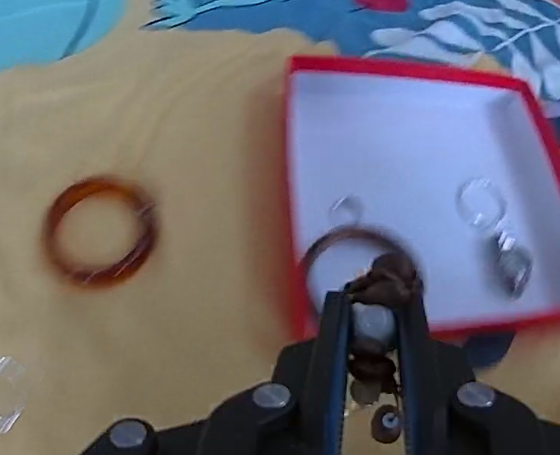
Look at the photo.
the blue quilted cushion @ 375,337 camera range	Not in frame.
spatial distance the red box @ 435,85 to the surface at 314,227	16 centimetres.
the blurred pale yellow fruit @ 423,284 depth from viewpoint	Not in this picture.
